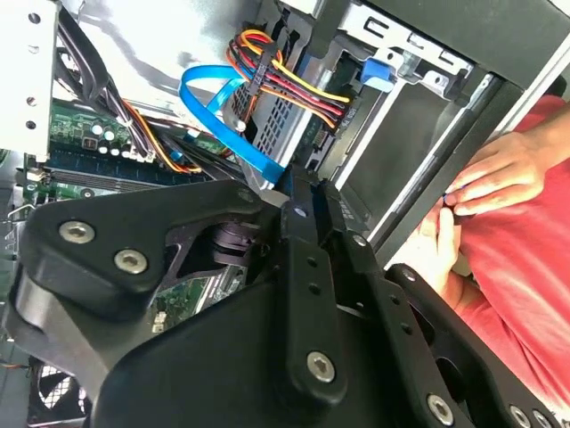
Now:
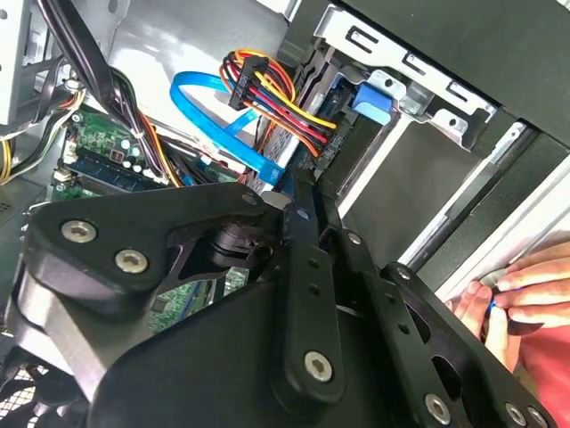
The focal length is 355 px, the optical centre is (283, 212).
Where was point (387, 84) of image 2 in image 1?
[389, 57]
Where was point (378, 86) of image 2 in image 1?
[381, 59]
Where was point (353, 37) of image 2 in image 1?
[369, 26]
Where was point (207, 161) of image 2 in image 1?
[195, 134]
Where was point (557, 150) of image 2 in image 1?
[516, 92]
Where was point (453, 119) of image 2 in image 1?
[438, 78]
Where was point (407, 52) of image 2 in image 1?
[411, 32]
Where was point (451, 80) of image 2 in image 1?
[442, 50]
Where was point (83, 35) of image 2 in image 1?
[82, 41]
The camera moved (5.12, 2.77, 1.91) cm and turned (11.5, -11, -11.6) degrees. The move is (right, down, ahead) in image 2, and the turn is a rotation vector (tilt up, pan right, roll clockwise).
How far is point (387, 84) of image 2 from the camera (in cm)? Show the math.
In image 1: (389, 57)
Lens distortion: small
With the camera's turn undone = (389, 57) rotated by (-11.5, 11, 11.6) degrees = (483, 158)
Disparity in x = 483 - 387 = 96 px
Pixels from centre = 483 - 283 = 200 px
Depth = (focal length * move right - pixels from centre * move ahead) / disparity = (355 * 5.12 - 200 * 1.91) / 96 = (1817.6 - 382) / 96 = 1435.6 / 96 = 15.0 cm
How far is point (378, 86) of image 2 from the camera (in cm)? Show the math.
In image 1: (381, 59)
Lens distortion: small
With the camera's turn undone = (381, 59) rotated by (-11.5, 11, 11.6) degrees = (474, 158)
Disparity in x = 474 - 378 = 96 px
Pixels from centre = 474 - 283 = 191 px
Depth = (focal length * move right - pixels from centre * move ahead) / disparity = (355 * 5.12 - 191 * 1.91) / 96 = (1817.6 - 364.81) / 96 = 1452.79 / 96 = 15.1 cm
